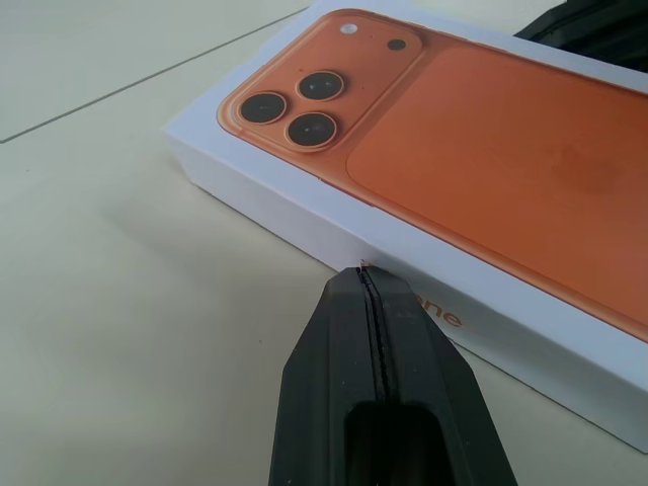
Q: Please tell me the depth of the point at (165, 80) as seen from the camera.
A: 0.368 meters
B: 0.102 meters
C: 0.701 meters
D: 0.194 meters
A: D: 0.194 meters
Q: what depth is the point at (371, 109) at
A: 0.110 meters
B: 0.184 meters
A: A: 0.110 meters
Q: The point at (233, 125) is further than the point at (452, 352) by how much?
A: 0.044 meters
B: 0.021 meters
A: A: 0.044 meters
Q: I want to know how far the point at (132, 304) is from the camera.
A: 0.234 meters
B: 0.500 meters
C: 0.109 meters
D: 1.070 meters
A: C: 0.109 meters
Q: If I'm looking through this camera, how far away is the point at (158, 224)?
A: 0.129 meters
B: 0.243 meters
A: A: 0.129 meters
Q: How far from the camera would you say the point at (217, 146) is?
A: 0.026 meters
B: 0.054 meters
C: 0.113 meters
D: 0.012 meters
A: C: 0.113 meters
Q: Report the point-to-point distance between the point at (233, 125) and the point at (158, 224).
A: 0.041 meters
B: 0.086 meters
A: A: 0.041 meters
